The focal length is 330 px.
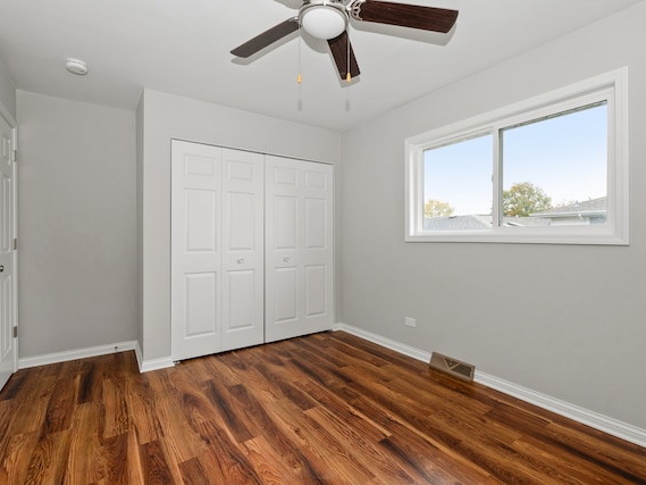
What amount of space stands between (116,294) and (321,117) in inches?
116

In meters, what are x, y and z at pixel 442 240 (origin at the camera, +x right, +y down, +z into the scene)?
(1.09, -0.02, 3.00)

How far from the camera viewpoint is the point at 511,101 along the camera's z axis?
2517 mm

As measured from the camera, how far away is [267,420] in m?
2.13

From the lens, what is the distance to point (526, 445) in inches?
74.3

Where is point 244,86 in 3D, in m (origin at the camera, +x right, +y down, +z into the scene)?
(-0.71, -1.41, 2.95)

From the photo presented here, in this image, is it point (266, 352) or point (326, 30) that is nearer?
point (326, 30)

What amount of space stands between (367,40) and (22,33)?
7.60 ft

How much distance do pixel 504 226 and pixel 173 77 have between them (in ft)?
9.88

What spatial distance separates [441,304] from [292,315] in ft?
5.55

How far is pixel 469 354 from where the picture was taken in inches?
110

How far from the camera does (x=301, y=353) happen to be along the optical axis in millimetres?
3350

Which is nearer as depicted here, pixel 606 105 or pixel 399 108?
pixel 606 105

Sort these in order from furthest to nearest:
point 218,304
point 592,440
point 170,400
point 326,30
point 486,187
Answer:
1. point 218,304
2. point 486,187
3. point 170,400
4. point 592,440
5. point 326,30

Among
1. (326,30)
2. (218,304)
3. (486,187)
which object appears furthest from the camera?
(218,304)

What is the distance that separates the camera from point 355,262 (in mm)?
4011

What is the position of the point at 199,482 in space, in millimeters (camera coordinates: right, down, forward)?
(-606, 1174, 1597)

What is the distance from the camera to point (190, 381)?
2.72 meters

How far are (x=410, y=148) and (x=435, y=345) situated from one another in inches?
76.6

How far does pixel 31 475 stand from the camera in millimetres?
1627

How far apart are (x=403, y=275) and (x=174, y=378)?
233cm

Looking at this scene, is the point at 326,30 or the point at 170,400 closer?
the point at 326,30

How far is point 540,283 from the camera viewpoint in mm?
2351
